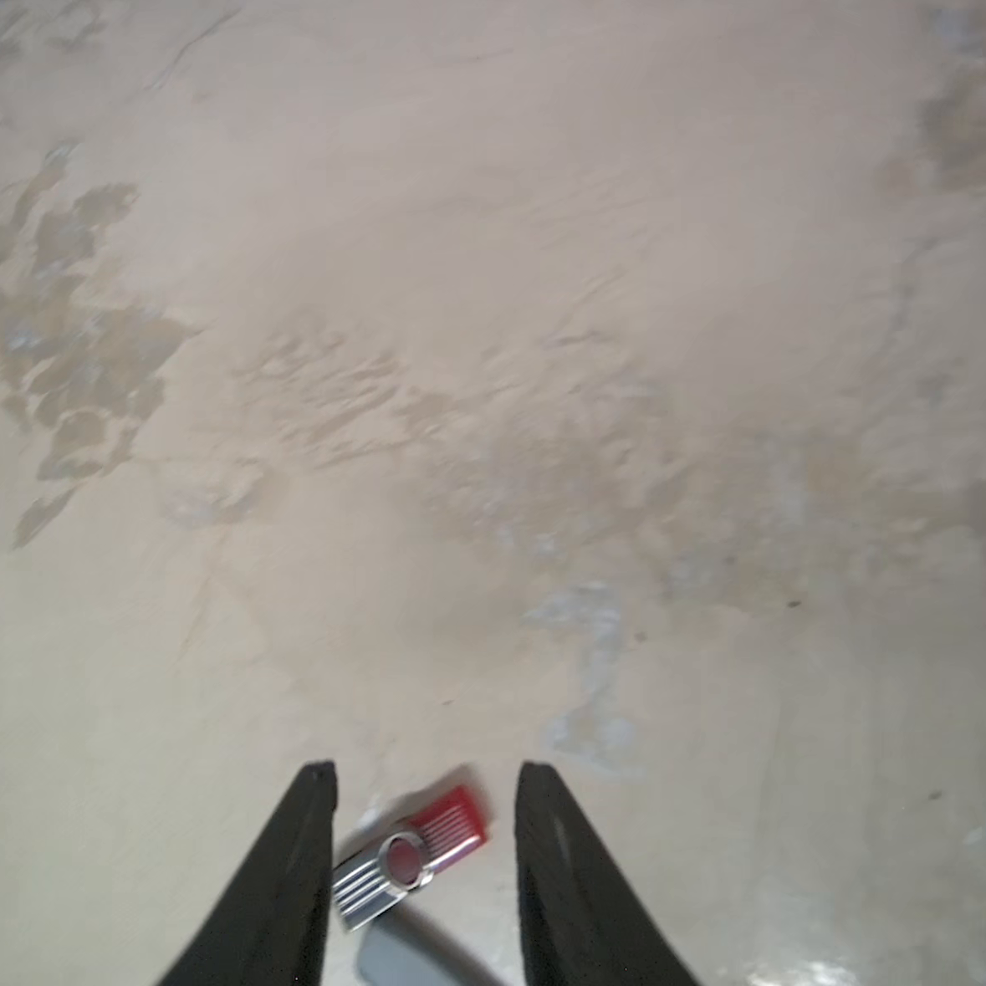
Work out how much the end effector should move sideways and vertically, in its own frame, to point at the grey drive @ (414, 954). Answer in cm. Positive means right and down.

-0.4, 12.0

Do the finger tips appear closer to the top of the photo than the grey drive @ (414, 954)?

yes

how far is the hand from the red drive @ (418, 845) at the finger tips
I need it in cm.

10.8

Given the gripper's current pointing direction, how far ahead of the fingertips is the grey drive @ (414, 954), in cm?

3.6

